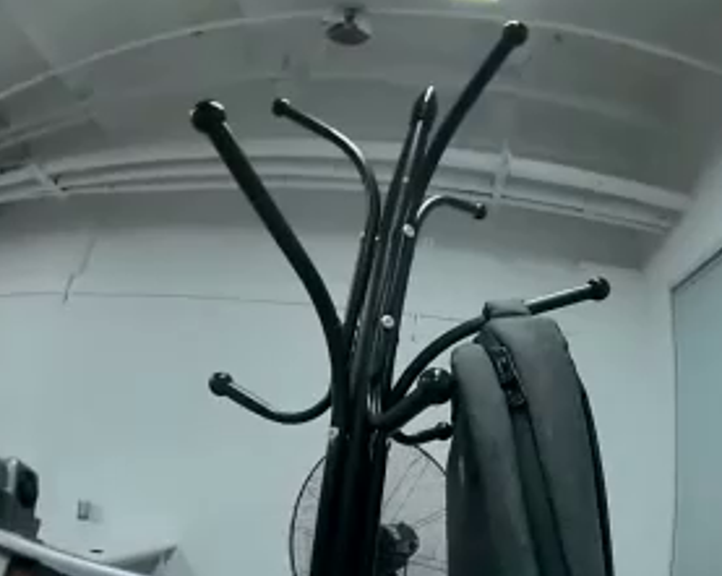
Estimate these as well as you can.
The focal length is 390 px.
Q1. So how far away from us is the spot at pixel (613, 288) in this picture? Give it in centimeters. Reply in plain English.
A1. The spot at pixel (613, 288) lies at roughly 191.8 centimeters from the camera.

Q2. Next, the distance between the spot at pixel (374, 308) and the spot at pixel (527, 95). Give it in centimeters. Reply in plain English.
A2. From the spot at pixel (374, 308) to the spot at pixel (527, 95) it is 213.6 centimeters.

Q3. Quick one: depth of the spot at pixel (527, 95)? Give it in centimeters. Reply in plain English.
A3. The spot at pixel (527, 95) appears at a camera distance of 198.9 centimeters.

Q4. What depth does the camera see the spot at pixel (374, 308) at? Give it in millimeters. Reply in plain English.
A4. Measured from the camera, the spot at pixel (374, 308) is 339 millimeters away.

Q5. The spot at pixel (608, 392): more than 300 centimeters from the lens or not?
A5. nope

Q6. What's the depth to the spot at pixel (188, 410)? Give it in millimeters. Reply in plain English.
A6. The distance between the lens and the spot at pixel (188, 410) is 1982 millimeters.

